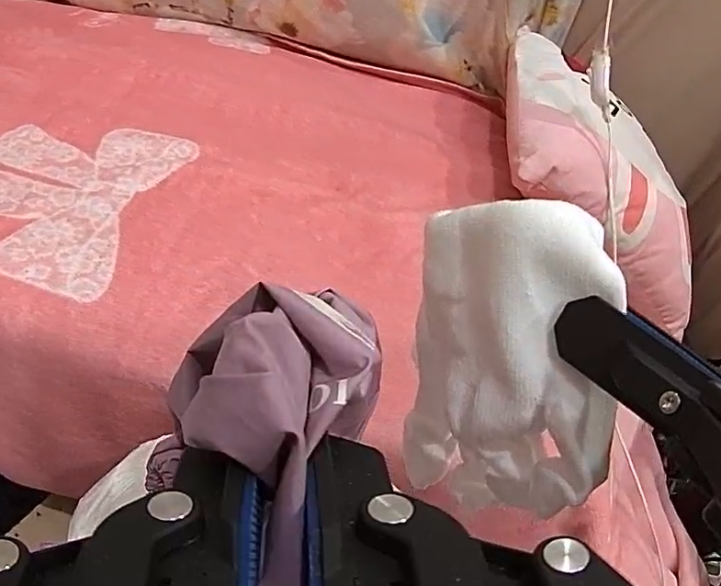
depth of the white trash bag at pixel x=129, y=480: 13.3 inches
point x=42, y=351 depth from viewpoint: 14.7 inches
point x=387, y=0 observed depth: 31.9 inches
nearer to lens (point x=341, y=3 / point x=531, y=120): Point x=531, y=120
